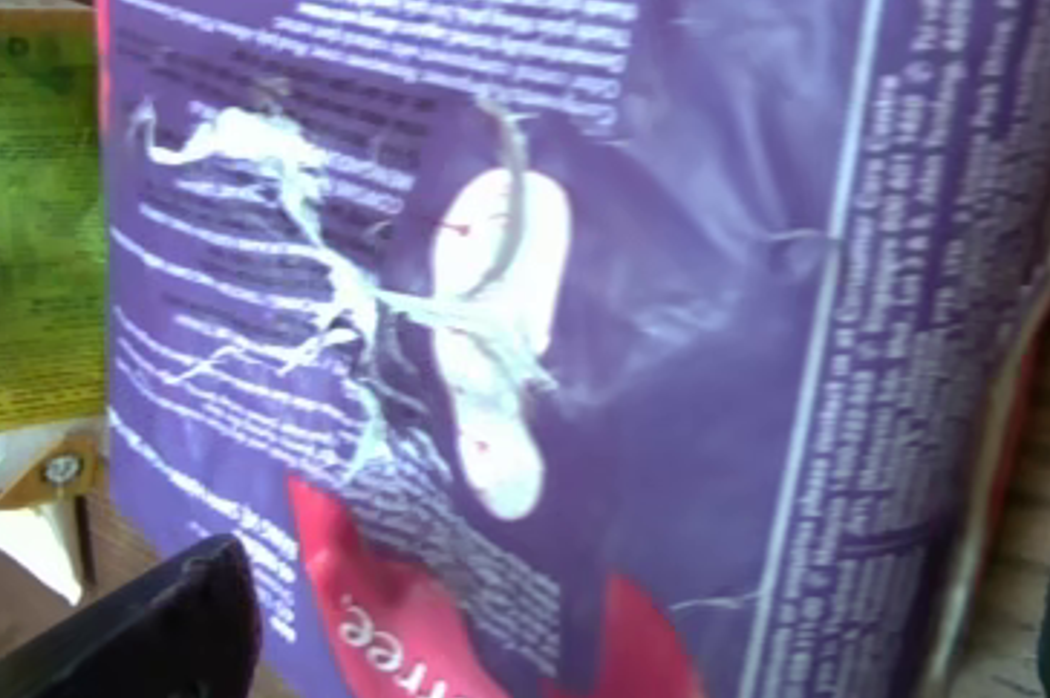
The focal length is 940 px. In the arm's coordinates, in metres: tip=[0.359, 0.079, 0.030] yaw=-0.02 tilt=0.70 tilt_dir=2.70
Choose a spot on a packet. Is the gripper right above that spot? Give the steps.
Packet: at (624, 30)
Going straight down, the gripper lands at: (641, 590)
Offset right in the picture: about 0.010 m
Offset up in the picture: about 0.054 m
Picture right, in the arm's axes = (cos(yaw), sin(yaw)) = (cos(-0.02), sin(-0.02)) = (1.000, -0.020)
Picture up, in the arm's axes = (-sin(yaw), cos(yaw)) = (0.020, 1.000)
Move = offset right * picture right + offset up * picture up = 0.010 * (1.000, -0.020) + 0.054 * (0.020, 1.000) = (0.011, 0.054) m
New position = tip + move = (0.359, 0.079) + (0.011, 0.054) = (0.370, 0.133) m
Length of the move = sqrt(0.011^2 + 0.054^2) = 0.055 m
Lined up (within 0.02 m)? 0.055 >= 0.02, so no
